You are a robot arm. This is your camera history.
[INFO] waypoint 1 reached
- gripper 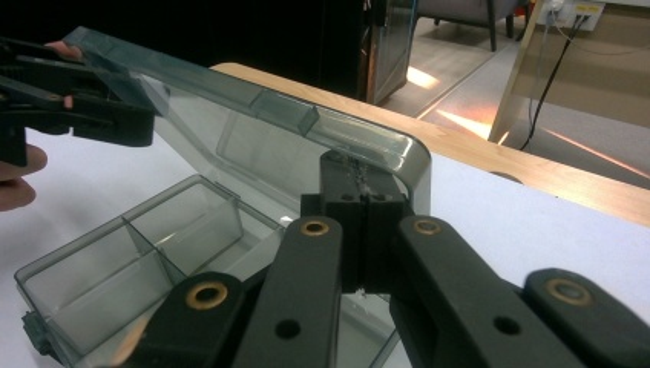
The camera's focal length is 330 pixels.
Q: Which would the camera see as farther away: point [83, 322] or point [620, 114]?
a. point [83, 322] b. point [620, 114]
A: b.
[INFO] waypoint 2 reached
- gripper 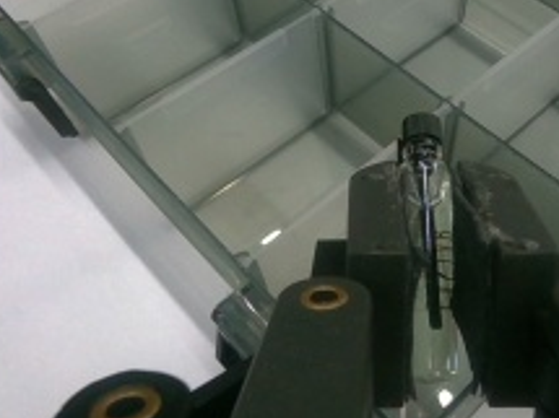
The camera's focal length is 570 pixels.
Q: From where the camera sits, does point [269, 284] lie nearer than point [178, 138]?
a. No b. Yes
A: b.
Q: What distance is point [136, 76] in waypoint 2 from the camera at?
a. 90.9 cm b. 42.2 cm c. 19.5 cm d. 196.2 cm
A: c.
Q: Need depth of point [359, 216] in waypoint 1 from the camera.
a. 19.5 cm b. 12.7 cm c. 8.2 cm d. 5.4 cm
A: c.
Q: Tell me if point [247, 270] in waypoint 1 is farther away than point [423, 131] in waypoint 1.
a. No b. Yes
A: a.
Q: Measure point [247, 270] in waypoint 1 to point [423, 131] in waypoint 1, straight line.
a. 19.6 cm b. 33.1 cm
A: b.
